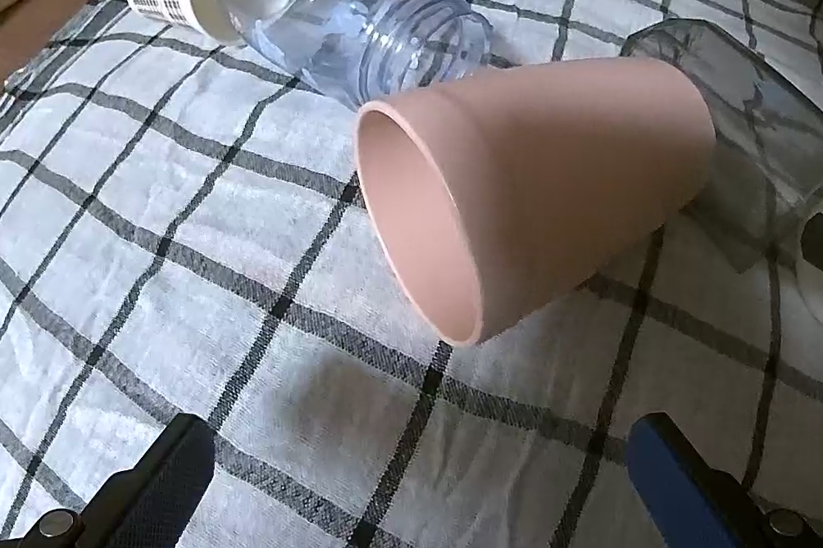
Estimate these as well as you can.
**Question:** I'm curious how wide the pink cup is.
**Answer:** 0.062 meters

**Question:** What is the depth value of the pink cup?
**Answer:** 0.110 meters

